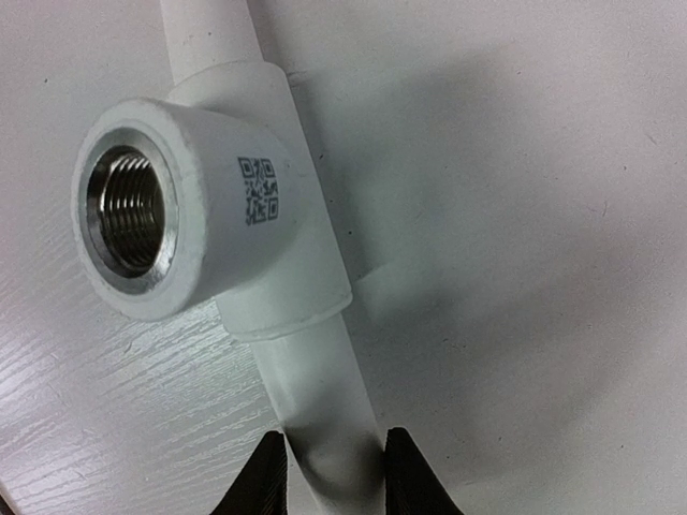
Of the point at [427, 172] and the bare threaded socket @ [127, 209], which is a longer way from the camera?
the point at [427, 172]
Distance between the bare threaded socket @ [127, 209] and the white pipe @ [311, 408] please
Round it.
0.06m
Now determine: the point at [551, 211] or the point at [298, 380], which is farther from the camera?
the point at [551, 211]
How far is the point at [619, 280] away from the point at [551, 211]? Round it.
0.04m
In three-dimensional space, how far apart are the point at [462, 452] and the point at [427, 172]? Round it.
0.10m
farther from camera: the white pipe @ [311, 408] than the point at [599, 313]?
no
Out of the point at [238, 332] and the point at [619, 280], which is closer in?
the point at [238, 332]
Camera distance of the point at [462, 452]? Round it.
0.11m
